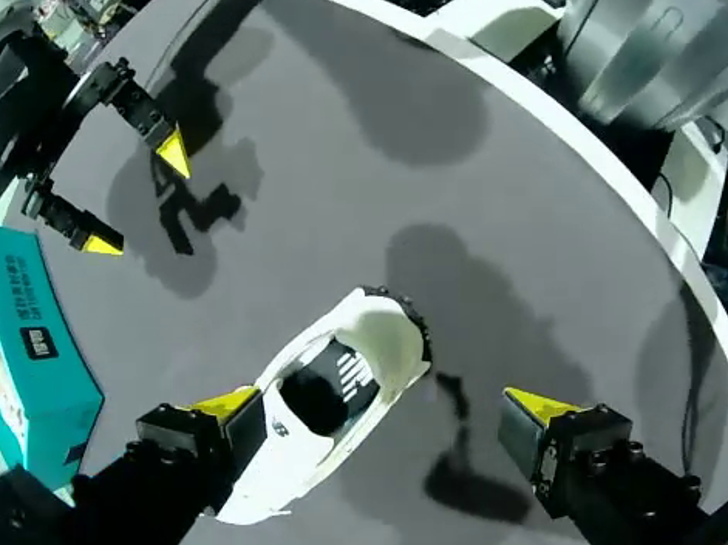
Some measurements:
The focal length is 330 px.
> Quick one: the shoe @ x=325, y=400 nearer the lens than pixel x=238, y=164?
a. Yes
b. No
a
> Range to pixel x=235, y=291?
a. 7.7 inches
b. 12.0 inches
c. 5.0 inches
b
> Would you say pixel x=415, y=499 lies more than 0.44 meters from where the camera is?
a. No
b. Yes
a
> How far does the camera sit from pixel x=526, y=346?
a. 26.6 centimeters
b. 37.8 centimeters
a
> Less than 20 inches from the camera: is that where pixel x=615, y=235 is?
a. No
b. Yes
b
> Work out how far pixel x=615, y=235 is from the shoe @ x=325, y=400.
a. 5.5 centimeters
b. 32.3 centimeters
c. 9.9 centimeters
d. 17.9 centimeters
b
